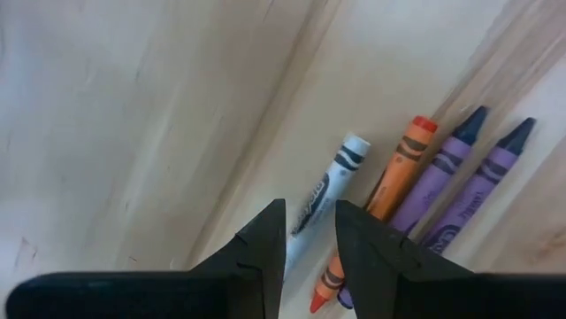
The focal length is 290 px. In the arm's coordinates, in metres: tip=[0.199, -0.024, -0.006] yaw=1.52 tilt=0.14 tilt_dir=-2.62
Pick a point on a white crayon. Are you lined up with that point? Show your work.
White crayon: pixel (350, 155)
Spot straight below the gripper: (311, 210)
Gap right in the picture: about 0.014 m
Gap up in the picture: about 0.023 m
Picture right, in the arm's axes = (cos(yaw), sin(yaw)) = (cos(1.52), sin(1.52)) = (0.051, 0.999)
Picture up, in the arm's axes = (-sin(yaw), cos(yaw)) = (-0.999, 0.051)
Move = gap right * picture right + gap up * picture up = 0.014 * (0.051, 0.999) + 0.023 * (-0.999, 0.051) = (-0.022, 0.015) m
New position = tip + move = (0.199, -0.024) + (-0.022, 0.015) = (0.177, -0.009) m
Length of the move = sqrt((-0.022)^2 + 0.015^2) = 0.027 m
Lined up (within 0.02 m)? 0.027 >= 0.02, so no
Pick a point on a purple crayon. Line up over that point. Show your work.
Purple crayon: pixel (498, 163)
Spot straight below the gripper: (311, 210)
Gap right in the picture: about 0.065 m
Gap up in the picture: about 0.020 m
Picture right, in the arm's axes = (cos(yaw), sin(yaw)) = (cos(1.52), sin(1.52)) = (0.051, 0.999)
Picture up, in the arm's axes = (-sin(yaw), cos(yaw)) = (-0.999, 0.051)
Move = gap right * picture right + gap up * picture up = 0.065 * (0.051, 0.999) + 0.020 * (-0.999, 0.051) = (-0.017, 0.066) m
New position = tip + move = (0.199, -0.024) + (-0.017, 0.066) = (0.182, 0.042) m
Length of the move = sqrt((-0.017)^2 + 0.066^2) = 0.068 m
Lined up before the move (within 0.02 m)? 0.068 >= 0.02, so no
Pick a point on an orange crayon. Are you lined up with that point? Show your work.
Orange crayon: pixel (395, 178)
Spot straight below the gripper: (311, 210)
Gap right in the picture: about 0.030 m
Gap up in the picture: about 0.015 m
Picture right, in the arm's axes = (cos(yaw), sin(yaw)) = (cos(1.52), sin(1.52)) = (0.051, 0.999)
Picture up, in the arm's axes = (-sin(yaw), cos(yaw)) = (-0.999, 0.051)
Move = gap right * picture right + gap up * picture up = 0.030 * (0.051, 0.999) + 0.015 * (-0.999, 0.051) = (-0.013, 0.031) m
New position = tip + move = (0.199, -0.024) + (-0.013, 0.031) = (0.186, 0.007) m
Length of the move = sqrt((-0.013)^2 + 0.031^2) = 0.034 m
Lined up (within 0.02 m)? 0.034 >= 0.02, so no
